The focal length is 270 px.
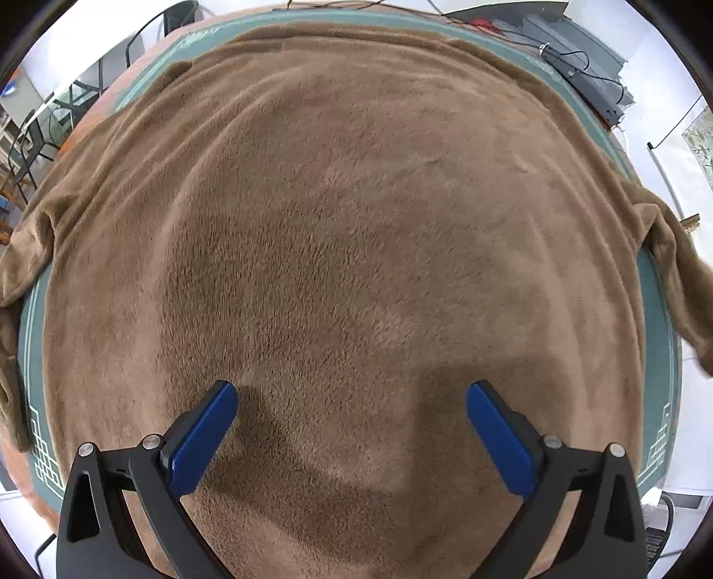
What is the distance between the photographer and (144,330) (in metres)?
0.114

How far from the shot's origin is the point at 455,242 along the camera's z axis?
0.137m

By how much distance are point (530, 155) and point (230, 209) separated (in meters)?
0.227

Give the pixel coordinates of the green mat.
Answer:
(655, 321)

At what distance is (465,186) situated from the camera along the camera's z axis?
0.147 metres

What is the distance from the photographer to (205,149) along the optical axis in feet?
0.468

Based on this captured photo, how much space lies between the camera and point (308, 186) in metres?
0.139

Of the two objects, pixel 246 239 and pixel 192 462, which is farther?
pixel 246 239

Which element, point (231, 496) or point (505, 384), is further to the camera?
point (505, 384)

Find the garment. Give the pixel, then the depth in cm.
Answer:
(348,232), 13.4 cm

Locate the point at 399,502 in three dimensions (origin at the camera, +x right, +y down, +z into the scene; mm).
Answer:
(23, 94, 102)

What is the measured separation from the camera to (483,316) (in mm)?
128

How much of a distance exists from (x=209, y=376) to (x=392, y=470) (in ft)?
0.311

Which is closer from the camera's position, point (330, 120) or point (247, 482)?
point (247, 482)

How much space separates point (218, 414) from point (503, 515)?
0.513 ft

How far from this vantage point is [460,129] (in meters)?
0.162

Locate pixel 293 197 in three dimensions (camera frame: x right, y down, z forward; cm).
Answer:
(-3.1, -5.7, 13.7)

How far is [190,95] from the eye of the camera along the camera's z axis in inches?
6.01

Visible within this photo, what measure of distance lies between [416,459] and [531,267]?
12.5 centimetres
